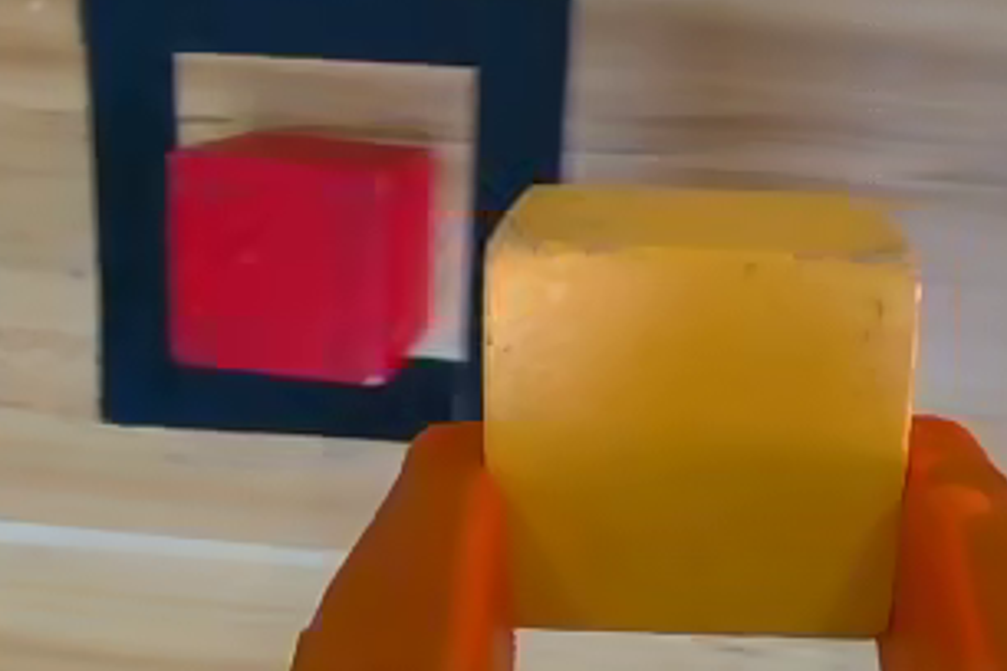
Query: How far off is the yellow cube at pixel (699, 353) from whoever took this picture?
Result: 12.5cm
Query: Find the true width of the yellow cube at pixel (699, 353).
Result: 4.2cm
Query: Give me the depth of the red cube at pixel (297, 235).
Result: 23.3cm
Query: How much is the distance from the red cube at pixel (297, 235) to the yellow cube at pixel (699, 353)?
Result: 12.9cm
